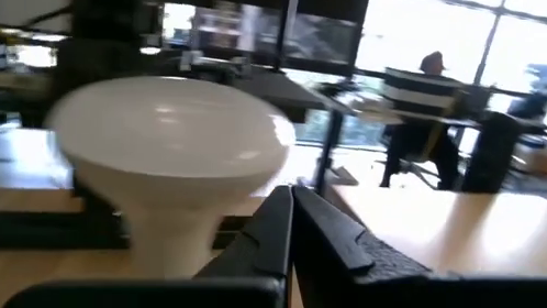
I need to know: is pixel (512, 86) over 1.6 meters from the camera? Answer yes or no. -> yes
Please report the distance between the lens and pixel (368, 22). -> ~3.33 meters
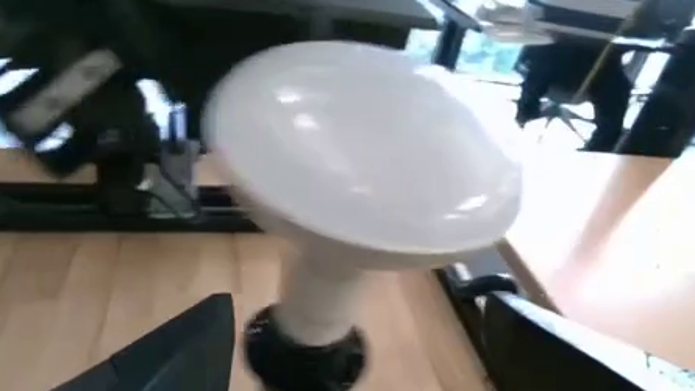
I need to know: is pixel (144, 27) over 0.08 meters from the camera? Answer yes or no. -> yes
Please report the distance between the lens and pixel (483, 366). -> ~0.50 meters
